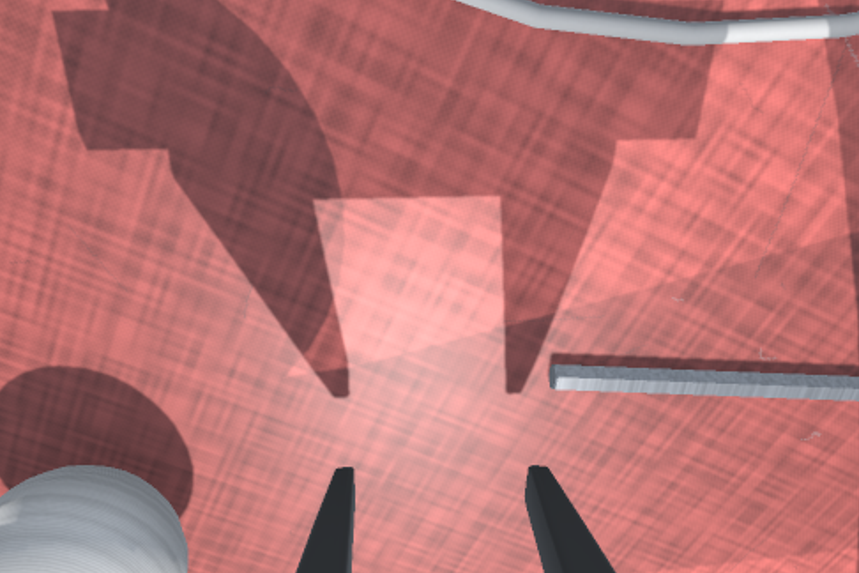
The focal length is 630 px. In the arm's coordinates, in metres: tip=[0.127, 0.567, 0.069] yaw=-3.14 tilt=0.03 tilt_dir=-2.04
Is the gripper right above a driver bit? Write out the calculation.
Driver bit: at (713, 382)
Where the gripper would land: (431, 420)
Gap right in the picture ≈ 0.056 m
Gap up in the picture ≈ 0.012 m
Picture right, in the arm's axes = (cos(yaw), sin(yaw)) = (cos(-3.14), sin(-3.14)) = (-1.000, -0.002)
Picture up, in the arm's axes = (-sin(yaw), cos(yaw)) = (0.002, -1.000)
Move = gap right × picture right + gap up × picture up = 0.056 × (-1.000, -0.002) + 0.012 × (0.002, -1.000) = (-0.056, -0.012) m
Goal = tip + move = (0.127, 0.567) + (-0.056, -0.012) = (0.071, 0.555) m
Length of the move = √((-0.056)² + (-0.012)²) = 0.057 m
Lined up (within 0.02 m)? 0.057 ≥ 0.02, so no
